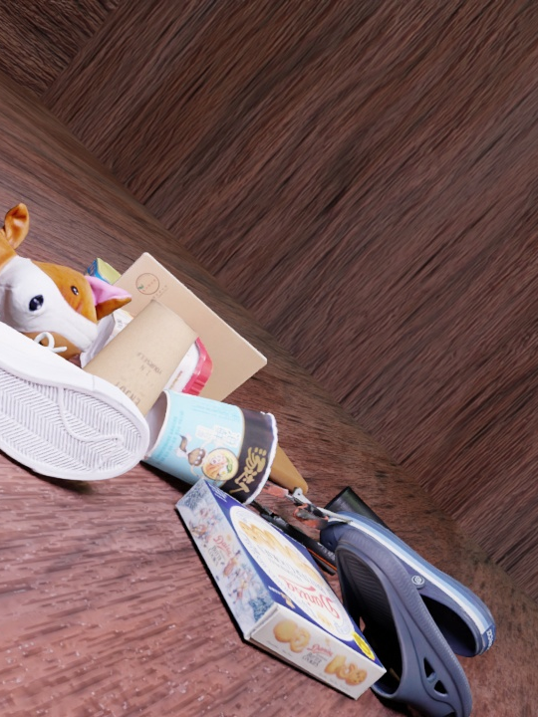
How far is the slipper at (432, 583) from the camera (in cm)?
114.4
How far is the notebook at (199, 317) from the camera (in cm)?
113.0
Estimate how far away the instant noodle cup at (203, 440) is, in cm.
95.6
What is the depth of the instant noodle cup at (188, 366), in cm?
106.3
